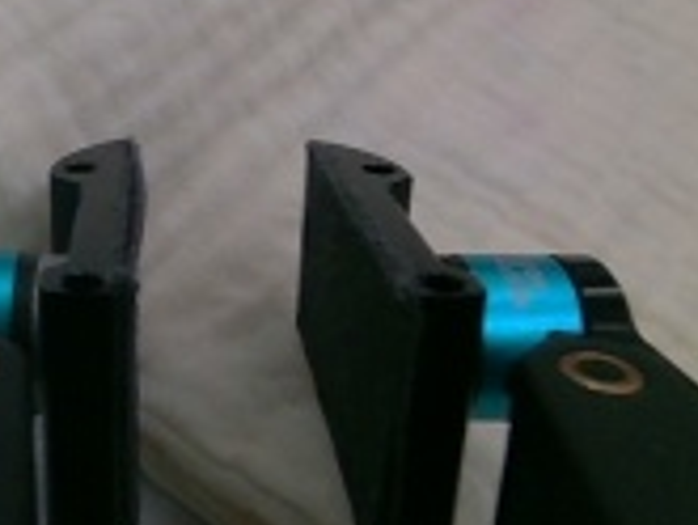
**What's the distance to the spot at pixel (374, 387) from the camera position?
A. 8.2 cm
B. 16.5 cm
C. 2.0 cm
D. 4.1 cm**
A

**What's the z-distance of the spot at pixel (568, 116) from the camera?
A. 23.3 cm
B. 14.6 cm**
B

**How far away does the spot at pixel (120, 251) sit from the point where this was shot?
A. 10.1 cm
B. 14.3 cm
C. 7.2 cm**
C

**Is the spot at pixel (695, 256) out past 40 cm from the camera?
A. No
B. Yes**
A

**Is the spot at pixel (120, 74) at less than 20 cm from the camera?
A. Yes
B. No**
A

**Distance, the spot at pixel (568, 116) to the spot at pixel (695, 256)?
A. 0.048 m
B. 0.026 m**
B

